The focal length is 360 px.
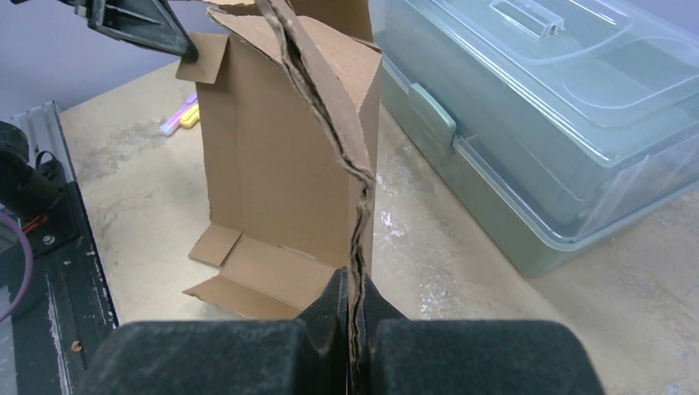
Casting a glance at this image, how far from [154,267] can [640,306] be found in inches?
23.66

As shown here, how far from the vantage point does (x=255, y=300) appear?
43.3 centimetres

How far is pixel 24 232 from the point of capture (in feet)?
1.707

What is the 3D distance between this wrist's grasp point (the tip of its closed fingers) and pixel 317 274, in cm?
31.5

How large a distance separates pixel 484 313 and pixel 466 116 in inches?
8.83

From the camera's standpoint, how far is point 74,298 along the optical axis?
1.525 ft

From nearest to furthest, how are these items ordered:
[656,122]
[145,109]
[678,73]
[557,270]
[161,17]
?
[656,122], [678,73], [161,17], [557,270], [145,109]

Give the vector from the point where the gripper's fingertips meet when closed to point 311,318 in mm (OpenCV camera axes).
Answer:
(-9, 2, -60)

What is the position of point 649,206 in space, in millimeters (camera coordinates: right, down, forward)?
(283, 3, 342)

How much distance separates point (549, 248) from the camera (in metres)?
0.334

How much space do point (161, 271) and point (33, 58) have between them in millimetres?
526

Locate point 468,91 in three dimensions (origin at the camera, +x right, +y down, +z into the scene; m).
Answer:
(0.118, -0.117, 0.375)

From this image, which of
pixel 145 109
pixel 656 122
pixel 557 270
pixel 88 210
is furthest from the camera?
pixel 145 109

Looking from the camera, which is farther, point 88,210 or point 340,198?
point 88,210

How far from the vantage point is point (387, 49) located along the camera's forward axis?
0.530 m

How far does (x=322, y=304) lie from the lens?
9.9 centimetres

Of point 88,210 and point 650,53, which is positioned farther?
point 88,210

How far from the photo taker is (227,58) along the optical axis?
365 mm

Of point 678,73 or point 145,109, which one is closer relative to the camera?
point 678,73

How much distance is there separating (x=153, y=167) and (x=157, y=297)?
242mm

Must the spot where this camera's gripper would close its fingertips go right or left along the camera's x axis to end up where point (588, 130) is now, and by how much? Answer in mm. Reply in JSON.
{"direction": "right", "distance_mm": 182}

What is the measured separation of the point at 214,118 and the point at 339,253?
214 mm

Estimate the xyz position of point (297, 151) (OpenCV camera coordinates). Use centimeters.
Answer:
(-6.3, -5.5, 38.2)

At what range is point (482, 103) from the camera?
0.363 m

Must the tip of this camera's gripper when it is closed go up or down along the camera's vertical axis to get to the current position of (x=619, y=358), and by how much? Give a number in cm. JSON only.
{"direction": "down", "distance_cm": 13.7}

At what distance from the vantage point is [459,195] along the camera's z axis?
0.484 metres

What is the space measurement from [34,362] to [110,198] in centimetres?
24.5
